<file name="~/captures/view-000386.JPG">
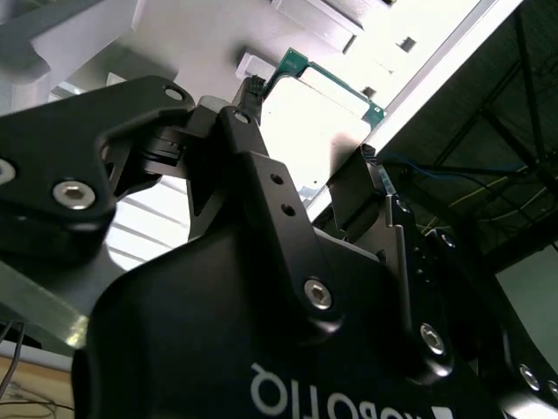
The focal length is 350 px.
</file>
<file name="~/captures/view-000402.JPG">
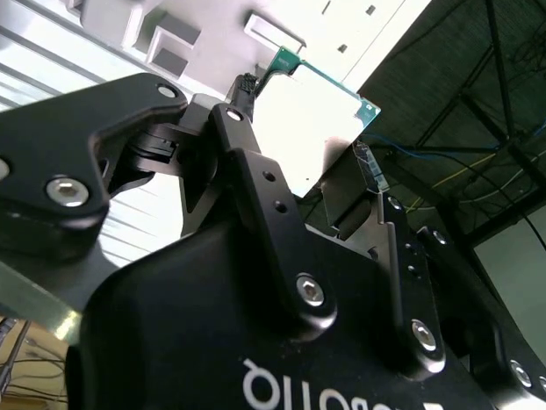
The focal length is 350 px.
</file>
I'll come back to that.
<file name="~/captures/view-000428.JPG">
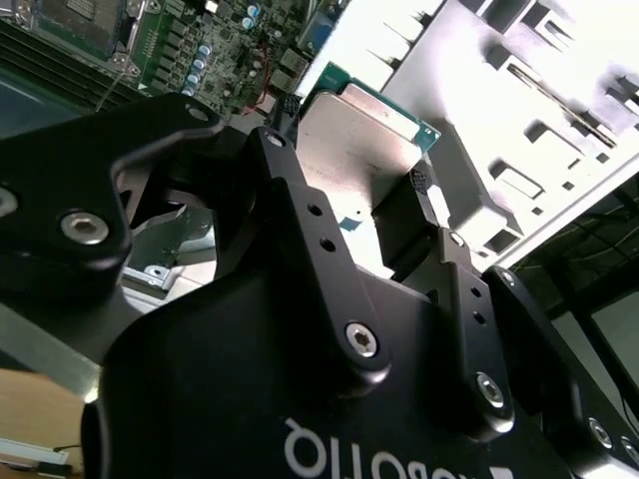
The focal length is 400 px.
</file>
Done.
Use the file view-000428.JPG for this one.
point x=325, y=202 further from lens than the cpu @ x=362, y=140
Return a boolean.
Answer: False
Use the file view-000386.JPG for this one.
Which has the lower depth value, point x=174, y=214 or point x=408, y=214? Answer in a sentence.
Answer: In the depth comparison of point x=174, y=214 and point x=408, y=214, the closer one is point x=408, y=214.
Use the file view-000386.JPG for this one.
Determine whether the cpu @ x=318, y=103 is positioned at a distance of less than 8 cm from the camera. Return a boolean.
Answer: False
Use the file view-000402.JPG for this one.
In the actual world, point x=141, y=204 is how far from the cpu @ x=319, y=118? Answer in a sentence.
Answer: The direct distance between point x=141, y=204 and the cpu @ x=319, y=118 works out to 39.3 cm.
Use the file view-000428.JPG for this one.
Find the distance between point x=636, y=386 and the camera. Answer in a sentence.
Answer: In camera coordinates, point x=636, y=386 has a depth of 118.2 cm.
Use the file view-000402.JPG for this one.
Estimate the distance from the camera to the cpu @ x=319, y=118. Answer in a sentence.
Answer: The range from the camera to the cpu @ x=319, y=118 is 14.8 cm.
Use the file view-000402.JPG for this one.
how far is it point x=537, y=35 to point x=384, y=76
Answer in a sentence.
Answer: The 3D distance between point x=537, y=35 and point x=384, y=76 comes to 47.7 cm.
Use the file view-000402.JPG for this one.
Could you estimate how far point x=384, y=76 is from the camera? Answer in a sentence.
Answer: Looking through the camera, point x=384, y=76 is about 115.8 cm away.
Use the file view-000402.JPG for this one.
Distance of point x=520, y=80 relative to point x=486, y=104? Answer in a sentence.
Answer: Point x=486, y=104 and point x=520, y=80 are 12.2 cm apart.
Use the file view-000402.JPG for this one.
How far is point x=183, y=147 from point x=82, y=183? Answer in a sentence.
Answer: The estimated distance from point x=82, y=183 to point x=183, y=147 is 4.7 cm.
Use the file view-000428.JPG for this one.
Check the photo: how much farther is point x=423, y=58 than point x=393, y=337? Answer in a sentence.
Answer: The distance from the camera to point x=423, y=58 exceeds that to point x=393, y=337 by 24.7 cm.
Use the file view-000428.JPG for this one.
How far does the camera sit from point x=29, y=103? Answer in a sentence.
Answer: The picture puts point x=29, y=103 at a depth of 33.8 cm.
